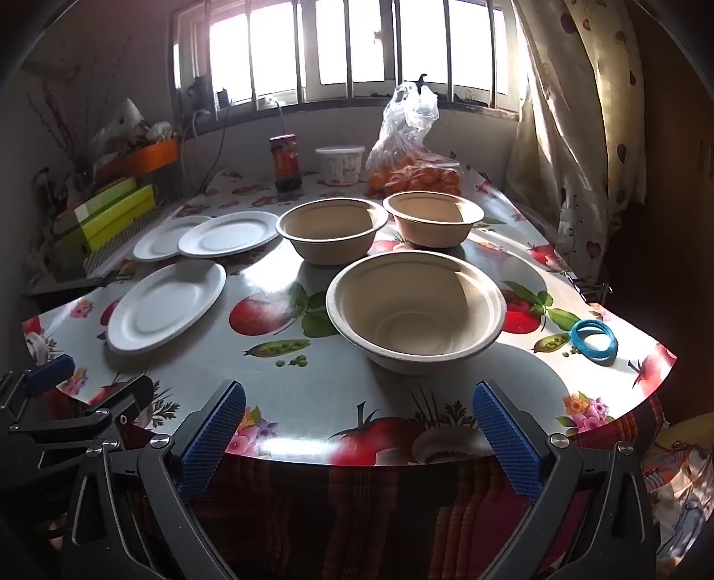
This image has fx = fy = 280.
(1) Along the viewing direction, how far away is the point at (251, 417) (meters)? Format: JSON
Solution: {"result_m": 0.171}
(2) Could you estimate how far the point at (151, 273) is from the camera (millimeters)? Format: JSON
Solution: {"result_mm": 352}
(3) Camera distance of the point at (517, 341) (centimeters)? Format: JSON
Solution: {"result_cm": 21.3}
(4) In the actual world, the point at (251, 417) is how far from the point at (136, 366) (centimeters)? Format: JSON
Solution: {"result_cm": 15.3}
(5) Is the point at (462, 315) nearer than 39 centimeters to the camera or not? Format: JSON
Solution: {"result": true}
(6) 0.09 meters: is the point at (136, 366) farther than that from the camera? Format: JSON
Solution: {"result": true}
